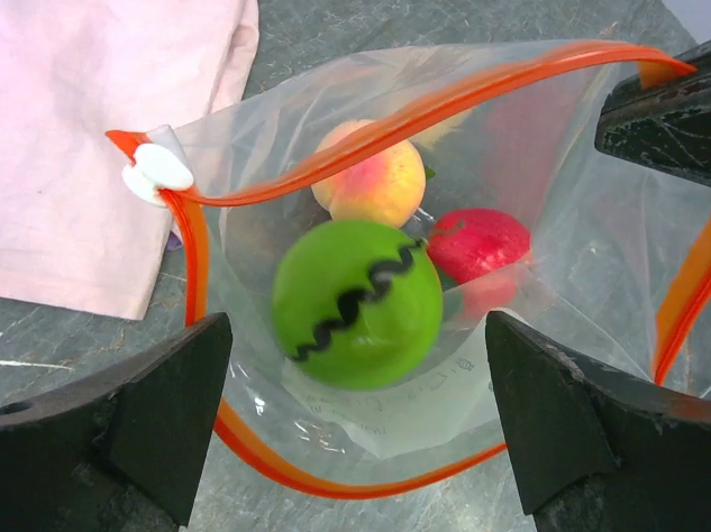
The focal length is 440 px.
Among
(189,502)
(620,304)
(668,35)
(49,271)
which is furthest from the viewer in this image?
(668,35)

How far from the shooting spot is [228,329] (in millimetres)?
148

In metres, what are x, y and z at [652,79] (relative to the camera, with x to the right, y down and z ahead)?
(0.063, -0.040, 0.090)

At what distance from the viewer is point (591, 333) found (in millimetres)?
394

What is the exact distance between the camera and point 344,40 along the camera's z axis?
397 mm

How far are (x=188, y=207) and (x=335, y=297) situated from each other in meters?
0.08

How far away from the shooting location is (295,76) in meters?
0.37

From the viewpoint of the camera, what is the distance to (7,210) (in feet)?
0.94

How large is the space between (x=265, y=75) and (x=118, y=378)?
33.7cm

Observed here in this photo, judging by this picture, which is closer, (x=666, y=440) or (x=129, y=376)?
(x=666, y=440)

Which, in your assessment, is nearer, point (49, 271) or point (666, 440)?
point (666, 440)

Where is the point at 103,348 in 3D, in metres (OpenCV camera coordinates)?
(-0.166, 0.054, 0.289)

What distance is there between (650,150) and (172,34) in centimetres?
34.7

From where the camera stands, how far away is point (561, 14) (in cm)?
46.4

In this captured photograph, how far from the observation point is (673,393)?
80 millimetres

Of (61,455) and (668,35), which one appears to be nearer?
(61,455)

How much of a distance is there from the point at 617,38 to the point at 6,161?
58.0 centimetres

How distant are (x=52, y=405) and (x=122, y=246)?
249 mm

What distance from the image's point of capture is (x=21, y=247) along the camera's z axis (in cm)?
28.6

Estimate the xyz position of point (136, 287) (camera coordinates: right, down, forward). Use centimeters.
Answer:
(-14.6, 1.5, 29.4)

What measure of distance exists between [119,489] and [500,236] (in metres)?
0.25

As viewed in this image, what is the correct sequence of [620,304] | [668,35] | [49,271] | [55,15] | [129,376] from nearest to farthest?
[129,376] < [49,271] < [55,15] < [620,304] < [668,35]

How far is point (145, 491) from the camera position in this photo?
0.09 meters
